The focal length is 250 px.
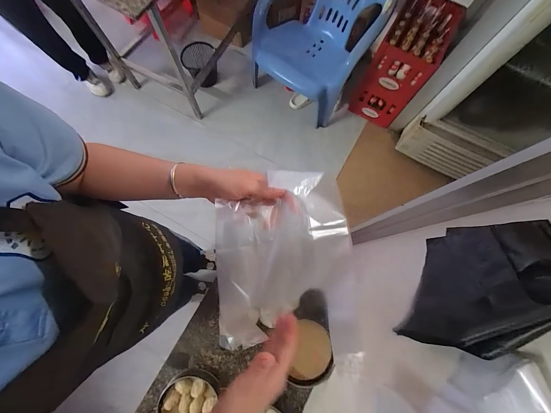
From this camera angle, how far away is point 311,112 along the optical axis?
153.9cm

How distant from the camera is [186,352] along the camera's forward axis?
30.56 inches

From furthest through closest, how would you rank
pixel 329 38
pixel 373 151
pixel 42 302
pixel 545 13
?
pixel 373 151
pixel 329 38
pixel 545 13
pixel 42 302

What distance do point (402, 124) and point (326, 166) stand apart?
1.613 feet

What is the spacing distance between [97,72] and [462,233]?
2.084 m

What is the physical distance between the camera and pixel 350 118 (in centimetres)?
148.2

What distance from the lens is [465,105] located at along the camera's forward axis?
107.0 cm

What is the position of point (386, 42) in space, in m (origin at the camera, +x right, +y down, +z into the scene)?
(0.514, -0.760, 1.139)

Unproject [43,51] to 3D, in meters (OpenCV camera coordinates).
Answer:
(-1.203, -0.804, 1.275)

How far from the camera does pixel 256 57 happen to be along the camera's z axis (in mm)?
1356

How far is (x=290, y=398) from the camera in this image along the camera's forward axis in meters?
0.771

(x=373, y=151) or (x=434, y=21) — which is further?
(x=373, y=151)

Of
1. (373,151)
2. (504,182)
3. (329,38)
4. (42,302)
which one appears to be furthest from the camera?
(373,151)

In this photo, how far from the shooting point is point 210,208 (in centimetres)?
129.2

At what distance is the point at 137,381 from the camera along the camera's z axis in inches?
42.65

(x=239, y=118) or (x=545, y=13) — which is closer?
(x=545, y=13)

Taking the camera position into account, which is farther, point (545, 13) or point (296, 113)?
point (296, 113)

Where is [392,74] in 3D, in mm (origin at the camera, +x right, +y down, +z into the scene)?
(591, -663, 1236)

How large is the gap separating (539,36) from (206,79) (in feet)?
5.008

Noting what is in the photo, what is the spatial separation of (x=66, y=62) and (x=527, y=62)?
2130 mm

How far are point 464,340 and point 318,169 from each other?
1.349 meters

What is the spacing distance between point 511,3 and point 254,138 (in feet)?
4.145

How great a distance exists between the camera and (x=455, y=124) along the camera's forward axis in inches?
45.05
